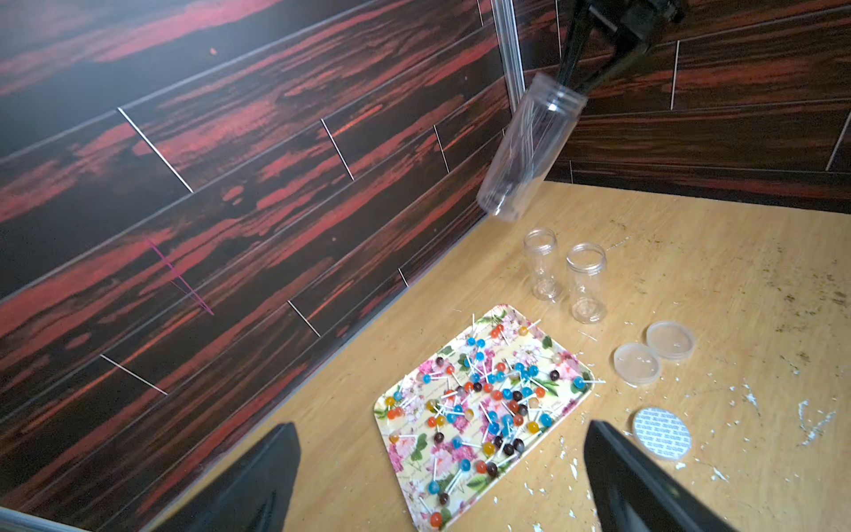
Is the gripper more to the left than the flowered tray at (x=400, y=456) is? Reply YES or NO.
NO
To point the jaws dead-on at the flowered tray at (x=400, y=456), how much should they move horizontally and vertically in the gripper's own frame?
left by 52 mm, down by 334 mm
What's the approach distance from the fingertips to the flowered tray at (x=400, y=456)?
209 mm
